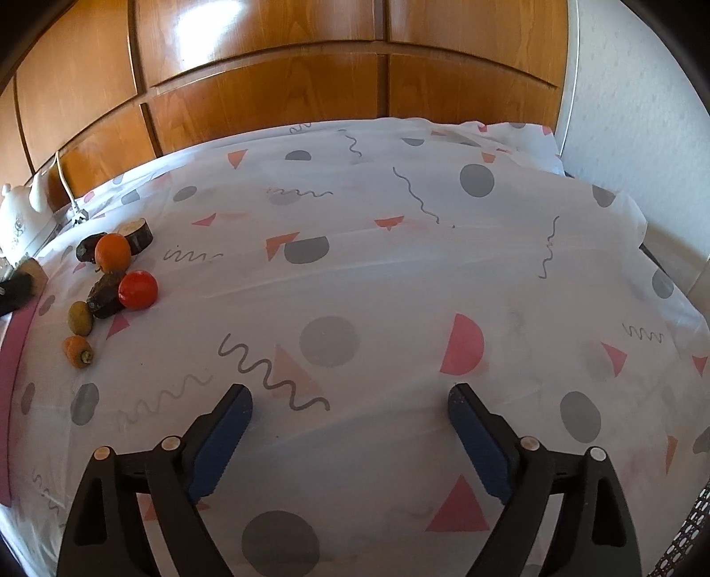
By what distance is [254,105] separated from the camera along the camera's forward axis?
316 mm

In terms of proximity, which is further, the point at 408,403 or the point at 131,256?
the point at 131,256

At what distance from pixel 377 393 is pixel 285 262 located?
10.7 centimetres

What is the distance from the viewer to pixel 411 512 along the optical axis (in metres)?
0.081

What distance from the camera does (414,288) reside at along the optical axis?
0.156 meters

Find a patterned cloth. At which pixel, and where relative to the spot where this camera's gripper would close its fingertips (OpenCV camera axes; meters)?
(355, 275), offset (0.003, -0.057, 0.035)

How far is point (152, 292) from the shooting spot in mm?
153

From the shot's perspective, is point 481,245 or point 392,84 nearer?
point 481,245

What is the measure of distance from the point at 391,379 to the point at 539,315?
0.104 meters

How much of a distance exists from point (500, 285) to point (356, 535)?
0.159 m

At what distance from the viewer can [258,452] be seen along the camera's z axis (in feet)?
0.323

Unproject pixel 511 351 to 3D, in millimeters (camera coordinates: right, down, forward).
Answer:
(86, 22, 125)

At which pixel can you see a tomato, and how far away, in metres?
(138, 290), 0.144 metres

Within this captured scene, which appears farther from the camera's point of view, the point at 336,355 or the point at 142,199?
the point at 142,199

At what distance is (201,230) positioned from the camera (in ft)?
0.697

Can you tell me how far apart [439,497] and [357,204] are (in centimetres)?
21.8

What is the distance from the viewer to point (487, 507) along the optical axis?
77 mm

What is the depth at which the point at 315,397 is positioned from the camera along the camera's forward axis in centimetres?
11.6

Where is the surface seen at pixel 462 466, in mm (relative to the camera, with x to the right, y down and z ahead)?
(47, 64, 91)

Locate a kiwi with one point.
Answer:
(80, 318)
